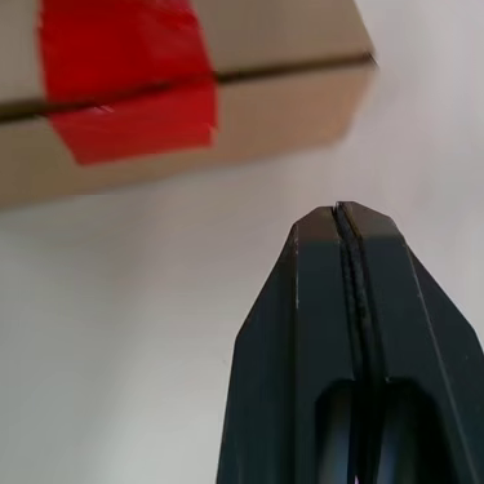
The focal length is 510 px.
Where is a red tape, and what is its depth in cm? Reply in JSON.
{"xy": [121, 109], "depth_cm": 14.1}
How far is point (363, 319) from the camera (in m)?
0.062
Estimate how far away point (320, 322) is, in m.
0.061
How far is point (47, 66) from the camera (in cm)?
13.7
